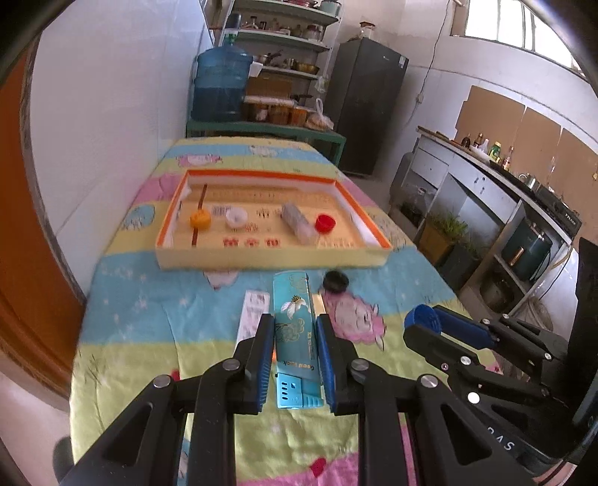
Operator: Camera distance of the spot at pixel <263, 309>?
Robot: roughly 214 mm
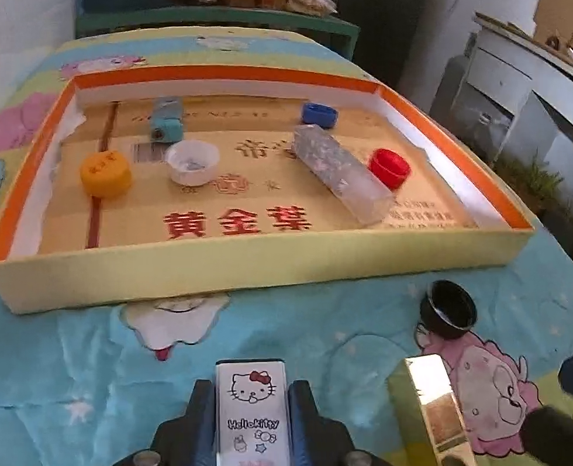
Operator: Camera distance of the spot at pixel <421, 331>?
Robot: roughly 159 mm
